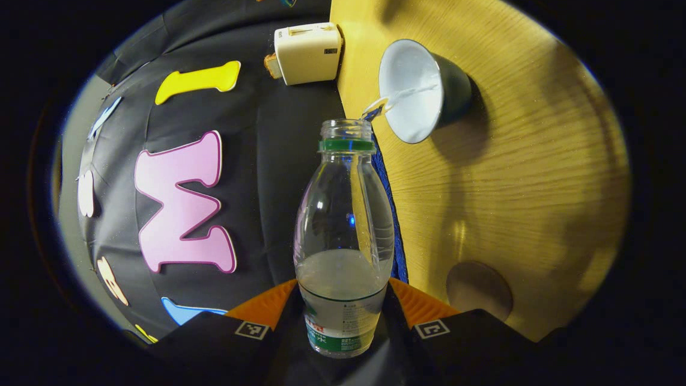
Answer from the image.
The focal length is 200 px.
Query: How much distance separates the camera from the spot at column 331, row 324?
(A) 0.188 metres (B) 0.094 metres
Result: B
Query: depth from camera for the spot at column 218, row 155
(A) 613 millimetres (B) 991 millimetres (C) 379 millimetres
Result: C
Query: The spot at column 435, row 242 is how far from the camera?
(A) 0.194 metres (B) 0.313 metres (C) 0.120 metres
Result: A
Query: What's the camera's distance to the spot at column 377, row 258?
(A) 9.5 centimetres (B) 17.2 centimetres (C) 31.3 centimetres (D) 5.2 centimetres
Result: A
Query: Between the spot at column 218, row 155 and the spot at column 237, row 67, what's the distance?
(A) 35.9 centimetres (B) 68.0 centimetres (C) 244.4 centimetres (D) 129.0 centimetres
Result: A
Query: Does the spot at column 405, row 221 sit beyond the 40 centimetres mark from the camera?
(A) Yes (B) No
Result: B
